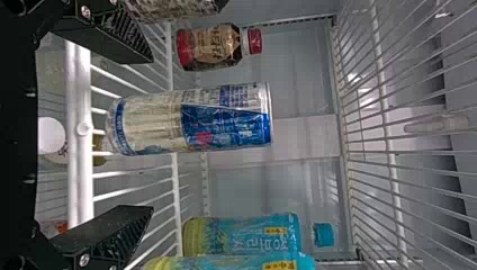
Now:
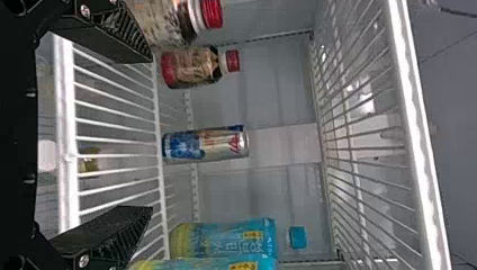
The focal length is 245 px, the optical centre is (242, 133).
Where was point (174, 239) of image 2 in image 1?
[188, 233]
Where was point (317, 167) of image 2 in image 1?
[335, 161]
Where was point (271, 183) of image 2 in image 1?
[286, 178]
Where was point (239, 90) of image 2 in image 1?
[253, 78]
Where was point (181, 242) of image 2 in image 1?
[195, 237]
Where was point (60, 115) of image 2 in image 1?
[72, 78]
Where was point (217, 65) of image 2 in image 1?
[238, 45]
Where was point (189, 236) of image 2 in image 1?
[204, 231]
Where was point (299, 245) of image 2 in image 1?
[326, 243]
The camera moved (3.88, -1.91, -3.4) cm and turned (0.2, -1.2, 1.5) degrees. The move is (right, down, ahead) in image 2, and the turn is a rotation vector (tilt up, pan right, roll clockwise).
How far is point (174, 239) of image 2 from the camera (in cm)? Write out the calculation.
In image 1: (188, 233)
Lens distortion: small
With the camera's turn undone = (188, 233) rotated by (-0.2, 1.2, -1.5) degrees = (196, 235)
Shift in x = 196 − 174 = 22 px
Pixels from centre = 196 − 242 = -46 px
Depth = (focal length × move right − pixels from centre × move ahead) / shift = (245 × 3.88 − (-46) × (-3.4)) / 22 = (950.6 − 156.4) / 22 = 794.2 / 22 = 36.1 cm
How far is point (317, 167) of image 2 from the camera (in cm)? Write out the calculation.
In image 1: (335, 161)
Lens distortion: small
With the camera's turn undone = (335, 161) rotated by (-0.2, 1.2, -1.5) degrees = (342, 160)
Shift in x = 342 − 317 = 25 px
Pixels from centre = 342 − 242 = 100 px
Depth = (focal length × move right − pixels from centre × move ahead) / shift = (245 × 3.88 − 100 × (-3.4)) / 25 = (950.6 − (-340)) / 25 = 1290.6 / 25 = 51.6 cm
